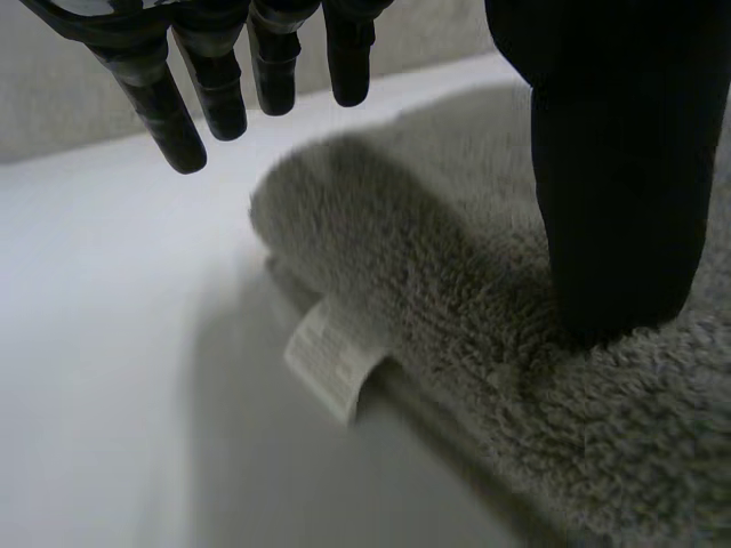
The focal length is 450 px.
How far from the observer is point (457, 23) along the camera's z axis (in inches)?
25.97

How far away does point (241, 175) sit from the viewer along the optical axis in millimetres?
443

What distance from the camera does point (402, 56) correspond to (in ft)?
2.177

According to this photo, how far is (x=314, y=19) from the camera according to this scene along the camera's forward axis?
0.610m

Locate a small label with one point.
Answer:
[334,367]

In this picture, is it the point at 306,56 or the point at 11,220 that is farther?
the point at 306,56

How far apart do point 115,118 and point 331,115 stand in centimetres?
30.2

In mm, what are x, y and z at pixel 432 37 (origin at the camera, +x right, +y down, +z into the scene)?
(97, -357, 661)

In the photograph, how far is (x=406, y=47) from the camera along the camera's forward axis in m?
0.659

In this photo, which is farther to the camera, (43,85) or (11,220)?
(43,85)

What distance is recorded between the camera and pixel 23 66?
552 millimetres

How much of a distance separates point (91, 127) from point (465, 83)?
0.506 metres

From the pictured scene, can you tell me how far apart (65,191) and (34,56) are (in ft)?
0.698

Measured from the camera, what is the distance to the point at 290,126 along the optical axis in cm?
54.5

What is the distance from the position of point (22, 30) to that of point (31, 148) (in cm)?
14.4

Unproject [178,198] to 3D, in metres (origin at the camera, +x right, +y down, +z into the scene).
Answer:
(-0.178, -0.076, 0.423)

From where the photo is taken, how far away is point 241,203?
39.8 cm
